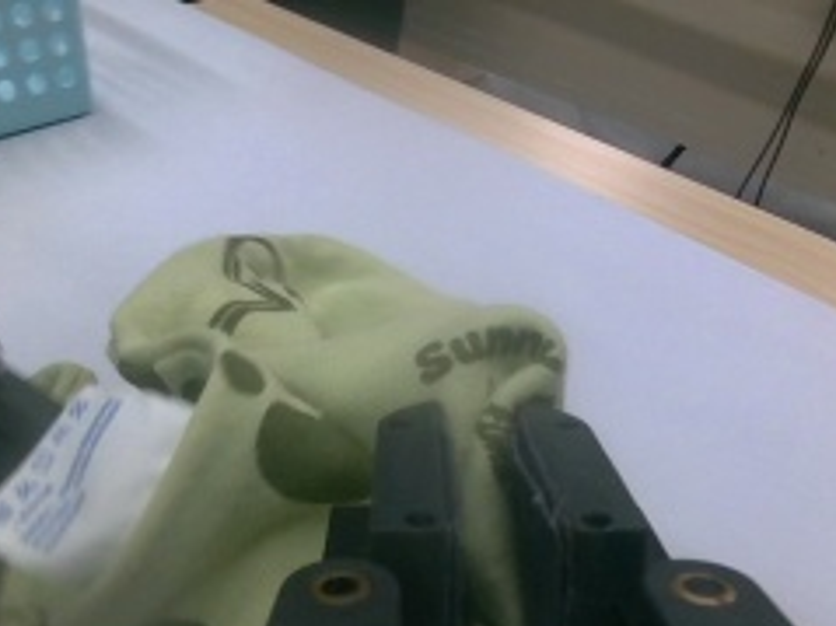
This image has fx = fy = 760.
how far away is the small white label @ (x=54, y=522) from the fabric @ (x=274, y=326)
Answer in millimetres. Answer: 45
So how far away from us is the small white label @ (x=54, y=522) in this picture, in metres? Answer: 0.101
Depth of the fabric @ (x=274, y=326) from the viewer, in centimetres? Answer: 12.5
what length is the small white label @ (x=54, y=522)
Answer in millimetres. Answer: 30
